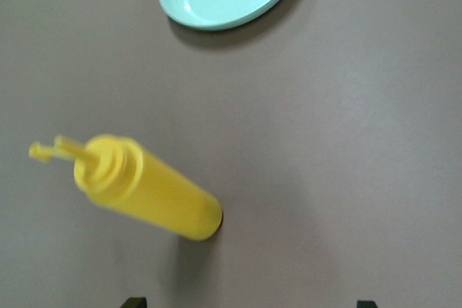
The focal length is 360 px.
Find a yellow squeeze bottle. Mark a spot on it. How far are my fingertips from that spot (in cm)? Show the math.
Where the fingertips would meet: at (254, 307), depth ≈ 16.4 cm
Yellow squeeze bottle: at (117, 173), depth ≈ 22.1 cm
Ahead = object depth - fingertip depth = 22.1 - 16.4 = 5.7 cm
Right of the fingertips ≈ -8.9 cm
Down from the fingertips ≈ -6.2 cm
Straight-line distance = √(ahead² + right² + down²) = √(5.7² + (-8.9)² + (-6.2)²) = 12.3 cm
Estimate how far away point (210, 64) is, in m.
0.43
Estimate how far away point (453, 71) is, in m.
0.34
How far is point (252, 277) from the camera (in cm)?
32.5
